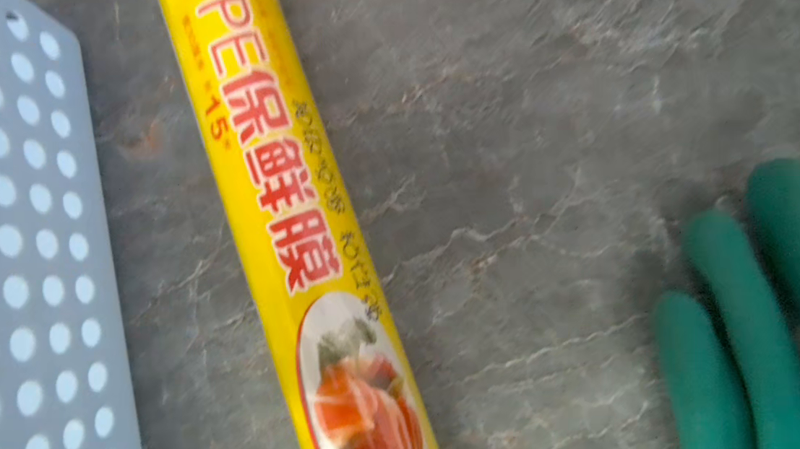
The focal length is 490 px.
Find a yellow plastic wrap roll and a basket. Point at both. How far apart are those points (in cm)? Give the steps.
Yellow plastic wrap roll: at (287, 224), depth ~ 14.4 cm
Basket: at (2, 238), depth ~ 14.3 cm
Difference in the image plane ~ 8.4 cm
Depth difference = 14.4 - 14.3 = 0.1 cm
Total distance = sqrt(difference in the image plane**2 + depth difference**2) = sqrt(8.4**2 + 0.1**2) = 8.4 cm
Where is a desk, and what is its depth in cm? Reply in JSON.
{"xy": [544, 119], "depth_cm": 16.5}
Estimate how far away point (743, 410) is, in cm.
14.1
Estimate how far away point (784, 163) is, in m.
0.135
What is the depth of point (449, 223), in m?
0.169
